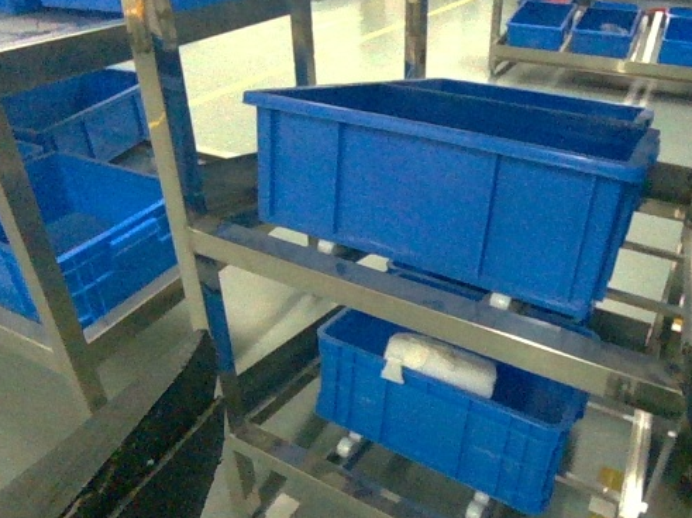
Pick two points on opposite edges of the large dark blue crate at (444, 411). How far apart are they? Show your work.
True size ~ 40.5 cm
Edges: (321, 365), (561, 455)
Size in pixels = sqrt((561 - 321)**2 + (455 - 365)**2) = 256 px
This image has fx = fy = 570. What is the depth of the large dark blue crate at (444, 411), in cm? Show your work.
Depth = focal length * true size / size in pixels = 570 * 40.5 / 256 = 90.2 cm
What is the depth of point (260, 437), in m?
0.958
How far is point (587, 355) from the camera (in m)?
0.561
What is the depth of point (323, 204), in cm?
71.4
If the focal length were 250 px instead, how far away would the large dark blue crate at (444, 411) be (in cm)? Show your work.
Depth = focal length * true size / size in pixels = 250 * 40.5 / 256 = 39.6 cm
